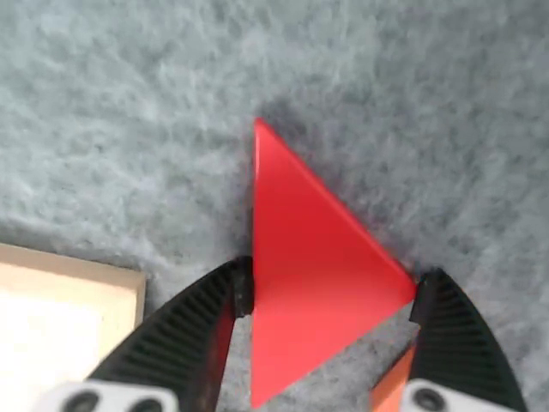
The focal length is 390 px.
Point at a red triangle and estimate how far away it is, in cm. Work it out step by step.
Position in the image: (328, 283)
Edge pixels: (253, 263), (398, 264)
Size in pixels = √((398 - 253)² + (264 - 263)²) = 145 px
Physical size ≈ 4.1 cm
Depth = focal length · physical size / size in pixels = 390 · 4.1 / 145 = 11.0 cm
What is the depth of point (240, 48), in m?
0.09
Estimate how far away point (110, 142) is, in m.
0.10
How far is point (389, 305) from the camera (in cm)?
11.4
